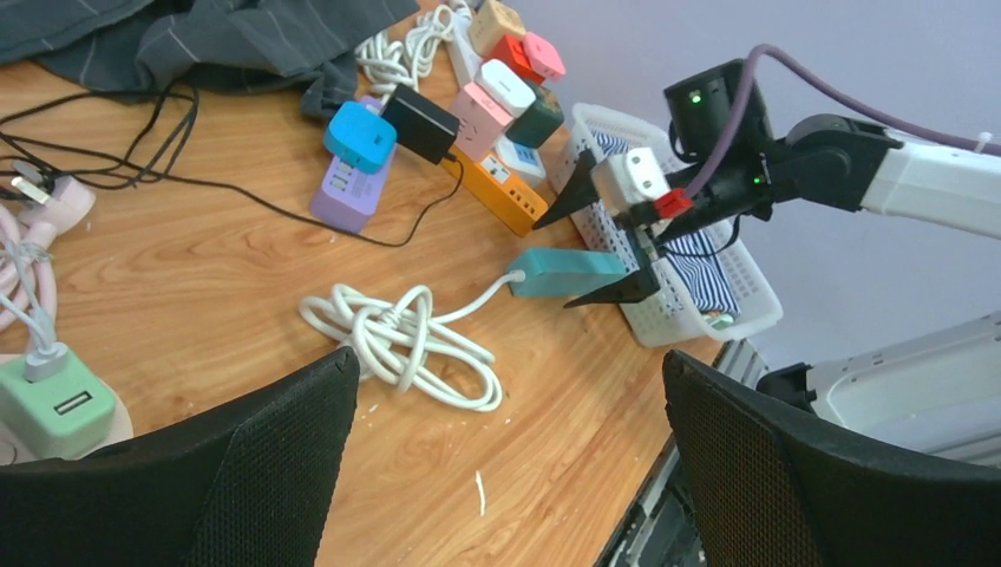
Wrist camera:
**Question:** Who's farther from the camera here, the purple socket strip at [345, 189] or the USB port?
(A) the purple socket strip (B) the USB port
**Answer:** A

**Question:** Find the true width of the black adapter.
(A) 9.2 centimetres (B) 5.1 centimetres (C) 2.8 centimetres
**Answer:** B

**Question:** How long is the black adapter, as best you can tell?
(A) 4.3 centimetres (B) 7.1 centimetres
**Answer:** B

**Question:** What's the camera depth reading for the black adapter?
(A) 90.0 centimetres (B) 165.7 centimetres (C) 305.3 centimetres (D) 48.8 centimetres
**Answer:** D

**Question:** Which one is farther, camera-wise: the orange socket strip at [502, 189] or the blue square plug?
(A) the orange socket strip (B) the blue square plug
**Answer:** A

